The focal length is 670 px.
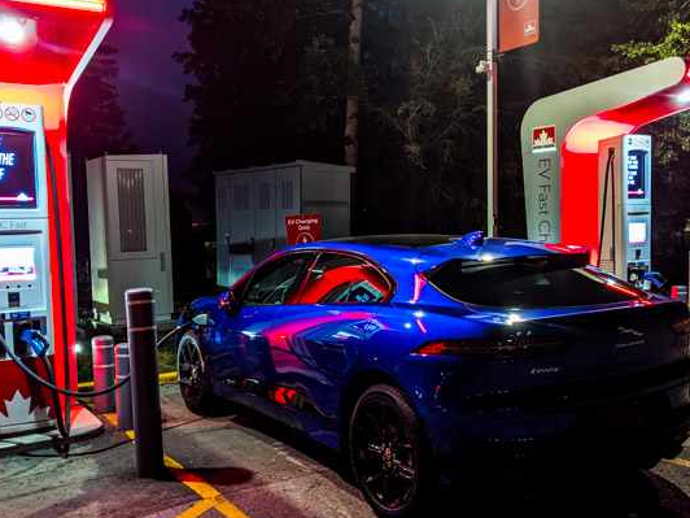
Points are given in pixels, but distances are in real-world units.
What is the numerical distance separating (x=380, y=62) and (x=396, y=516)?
1983 cm

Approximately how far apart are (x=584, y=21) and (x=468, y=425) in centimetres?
1643

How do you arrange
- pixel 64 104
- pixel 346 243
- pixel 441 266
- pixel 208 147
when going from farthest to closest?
1. pixel 208 147
2. pixel 64 104
3. pixel 346 243
4. pixel 441 266

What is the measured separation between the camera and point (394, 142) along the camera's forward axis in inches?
781

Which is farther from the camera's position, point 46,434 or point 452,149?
point 452,149

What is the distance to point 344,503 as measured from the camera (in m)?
4.04

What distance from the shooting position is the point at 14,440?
5.31 meters

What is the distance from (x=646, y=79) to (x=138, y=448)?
22.9ft

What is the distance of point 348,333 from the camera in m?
4.03

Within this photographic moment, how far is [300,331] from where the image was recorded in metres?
4.49

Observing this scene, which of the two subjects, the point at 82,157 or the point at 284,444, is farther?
the point at 82,157

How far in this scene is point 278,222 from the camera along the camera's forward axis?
1424 cm

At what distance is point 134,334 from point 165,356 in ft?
15.4

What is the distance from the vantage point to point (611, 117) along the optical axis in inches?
344

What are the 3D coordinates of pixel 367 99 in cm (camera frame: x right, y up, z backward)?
(62, 440, -1857)

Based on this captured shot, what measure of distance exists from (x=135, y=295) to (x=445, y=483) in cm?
232

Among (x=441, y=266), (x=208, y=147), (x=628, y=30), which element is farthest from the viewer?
(x=208, y=147)

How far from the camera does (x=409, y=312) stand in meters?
3.72

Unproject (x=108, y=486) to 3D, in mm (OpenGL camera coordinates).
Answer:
(-1557, -1493, -4378)

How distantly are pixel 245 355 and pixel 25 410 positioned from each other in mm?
1962

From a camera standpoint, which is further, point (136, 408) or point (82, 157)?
point (82, 157)

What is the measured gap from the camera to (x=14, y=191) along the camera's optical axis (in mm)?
5354

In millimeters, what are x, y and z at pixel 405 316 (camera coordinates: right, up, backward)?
(331, -314, -3710)
